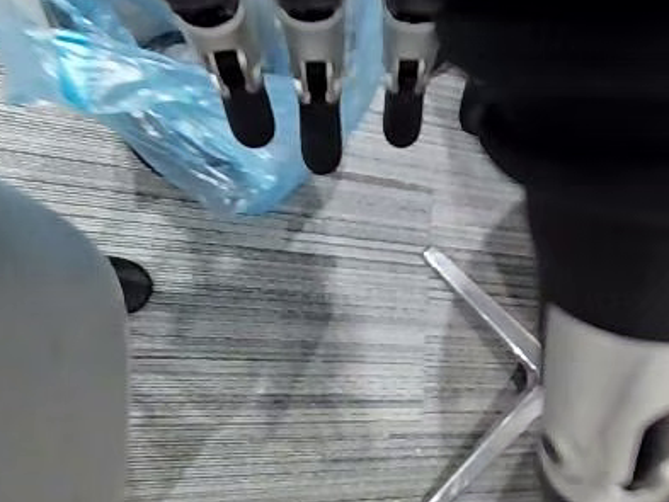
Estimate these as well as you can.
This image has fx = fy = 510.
How much distance separates the camera from point (55,133), in millimeters?
536

Determine whether point (208,358) is positioned farther from the camera than point (388,155).
no

For this image, determine the depth of point (290,312). [millimeters]
592

Point (453,205) further away than point (566,235)?
yes

What depth would a depth sensor at the camera report for point (620,184), in millimeters?
60

Please estimate how far point (620,184) lies from point (208,358). [millimeters]
539

